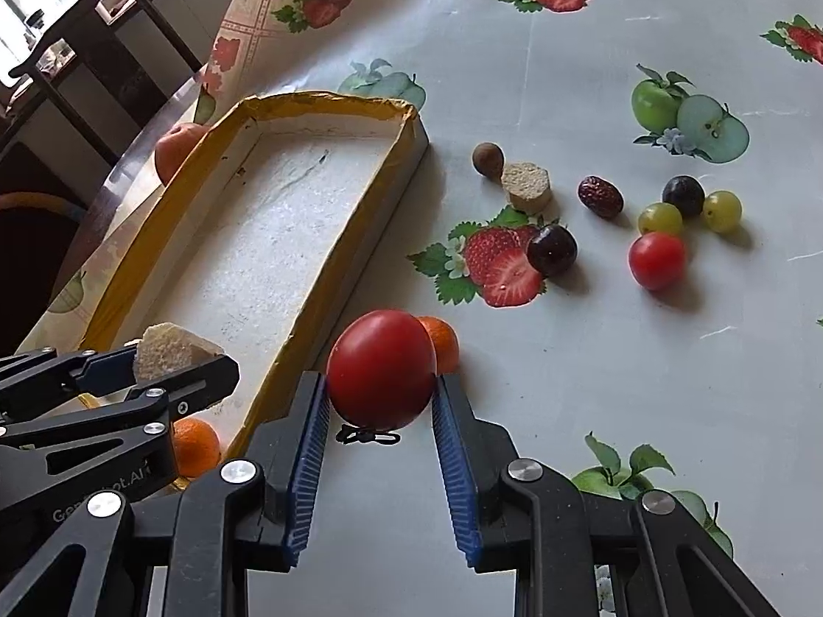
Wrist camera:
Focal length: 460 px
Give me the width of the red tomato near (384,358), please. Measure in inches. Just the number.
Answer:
1.1
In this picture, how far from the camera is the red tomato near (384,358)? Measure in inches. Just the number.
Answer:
4.3
